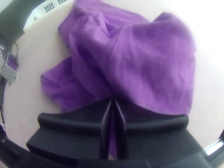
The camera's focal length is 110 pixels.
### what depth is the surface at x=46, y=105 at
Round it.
18 centimeters

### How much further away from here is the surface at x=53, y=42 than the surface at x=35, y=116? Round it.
8 centimeters

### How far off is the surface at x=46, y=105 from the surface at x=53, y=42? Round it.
18 centimeters

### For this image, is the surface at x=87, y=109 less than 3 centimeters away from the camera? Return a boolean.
false

